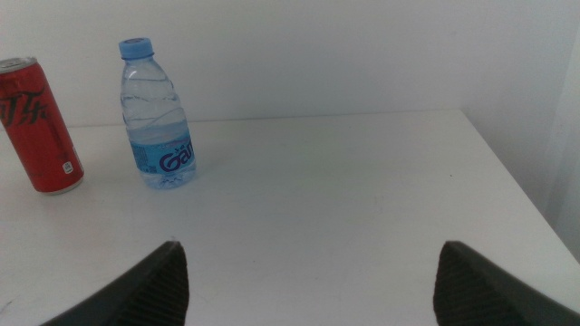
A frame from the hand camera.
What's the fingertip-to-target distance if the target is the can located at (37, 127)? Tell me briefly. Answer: 17.1 inches in a straight line.
